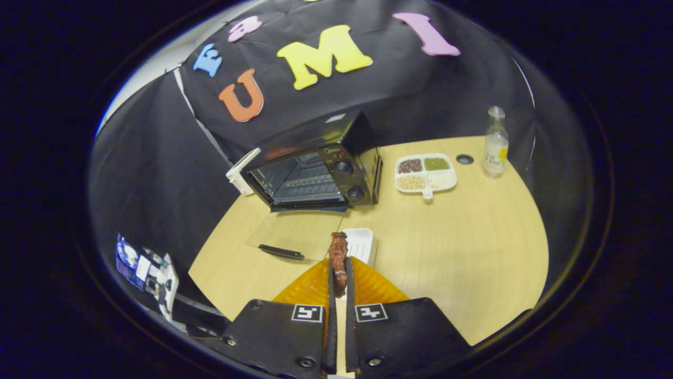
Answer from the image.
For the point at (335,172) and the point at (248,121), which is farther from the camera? The point at (248,121)
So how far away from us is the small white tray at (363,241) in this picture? Roughly 31.8 centimetres
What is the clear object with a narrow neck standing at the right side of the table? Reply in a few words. A clear bottle
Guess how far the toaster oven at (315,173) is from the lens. Roughly 55.5 centimetres
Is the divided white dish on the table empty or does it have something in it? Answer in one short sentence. The divided white dish has small bean- or grain-like items in it.
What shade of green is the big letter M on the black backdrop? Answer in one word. Yellow
